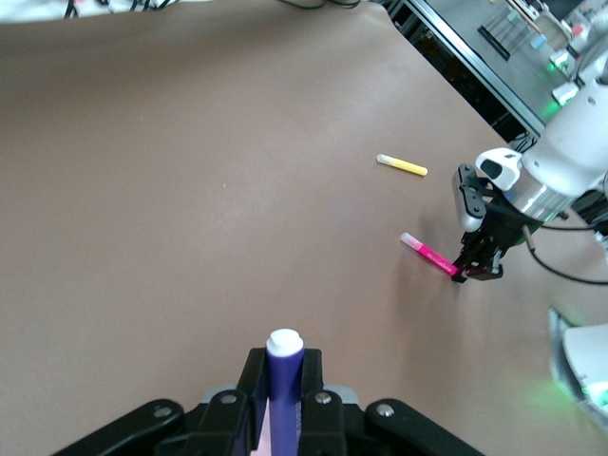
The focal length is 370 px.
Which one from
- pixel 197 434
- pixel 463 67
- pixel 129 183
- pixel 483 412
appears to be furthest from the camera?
pixel 463 67

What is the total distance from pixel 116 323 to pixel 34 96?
271 millimetres

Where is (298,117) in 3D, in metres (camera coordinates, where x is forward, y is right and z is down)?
(0.642, -0.014, -0.200)

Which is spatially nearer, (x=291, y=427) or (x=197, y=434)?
(x=197, y=434)

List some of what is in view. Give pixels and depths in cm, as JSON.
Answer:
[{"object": "purple pen", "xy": [282, 373], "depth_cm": 14.8}]

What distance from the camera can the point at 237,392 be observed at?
120 millimetres

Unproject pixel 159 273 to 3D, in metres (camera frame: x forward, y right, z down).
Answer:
(0.374, -0.151, 0.042)

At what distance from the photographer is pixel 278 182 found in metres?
0.532

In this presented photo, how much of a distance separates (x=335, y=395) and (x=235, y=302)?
29.7 cm

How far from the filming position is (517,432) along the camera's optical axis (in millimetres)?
533

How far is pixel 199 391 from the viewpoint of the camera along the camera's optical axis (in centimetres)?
33.8

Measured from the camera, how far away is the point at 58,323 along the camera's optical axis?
12.09 inches

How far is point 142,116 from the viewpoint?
46.2 centimetres

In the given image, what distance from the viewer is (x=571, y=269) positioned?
94.5cm

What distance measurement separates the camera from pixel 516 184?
470 mm

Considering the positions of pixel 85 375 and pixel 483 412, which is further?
pixel 483 412

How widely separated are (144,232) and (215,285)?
0.304 ft

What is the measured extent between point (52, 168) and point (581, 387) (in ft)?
2.913
